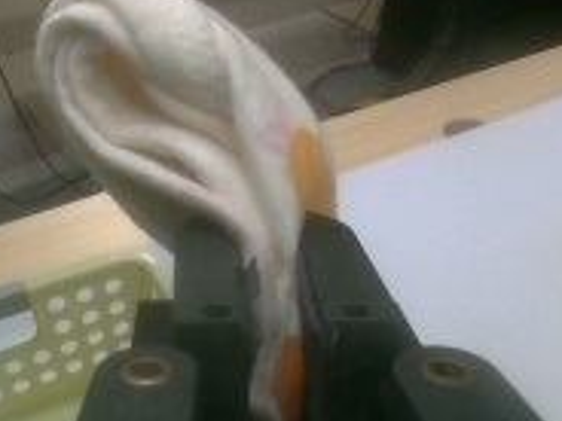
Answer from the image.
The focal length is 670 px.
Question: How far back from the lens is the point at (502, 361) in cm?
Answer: 39.9

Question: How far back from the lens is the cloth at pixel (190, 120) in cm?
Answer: 10.8

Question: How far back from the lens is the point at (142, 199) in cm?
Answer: 11.1

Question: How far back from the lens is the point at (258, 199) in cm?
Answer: 10.4

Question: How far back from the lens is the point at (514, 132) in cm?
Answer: 59.9

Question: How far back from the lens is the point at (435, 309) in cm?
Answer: 42.8

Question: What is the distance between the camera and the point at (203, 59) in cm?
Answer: 10.3

